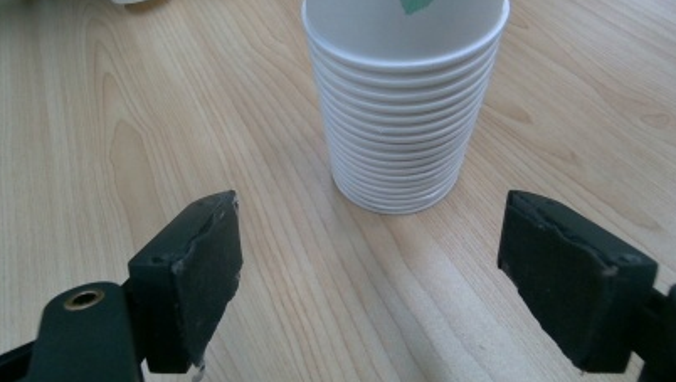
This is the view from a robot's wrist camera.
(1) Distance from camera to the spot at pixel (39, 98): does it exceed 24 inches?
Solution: no
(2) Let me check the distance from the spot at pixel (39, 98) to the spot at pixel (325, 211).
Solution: 9.6 inches
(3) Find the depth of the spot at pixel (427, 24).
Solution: 4.1 inches
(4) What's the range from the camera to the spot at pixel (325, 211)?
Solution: 7.8 inches
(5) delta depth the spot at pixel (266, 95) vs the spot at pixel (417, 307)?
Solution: 3.4 inches
